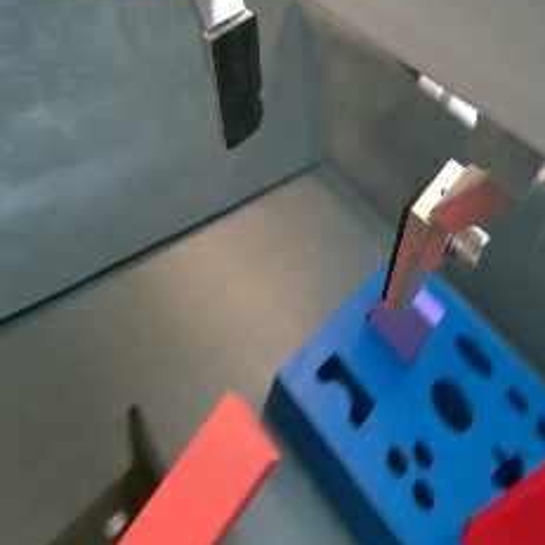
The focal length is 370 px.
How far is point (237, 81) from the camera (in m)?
0.149
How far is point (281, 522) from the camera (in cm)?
29.7
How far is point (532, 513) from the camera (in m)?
0.224
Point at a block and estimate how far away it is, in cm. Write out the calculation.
Location: (185, 522)
Edges: (166, 481), (229, 526)
Apparent size = sqrt((229 - 166)**2 + (526 - 481)**2) = 77 px
True size ~ 4.2 cm
Depth = focal length * true size / apparent size = 370 * 4.2 / 77 = 20.2 cm
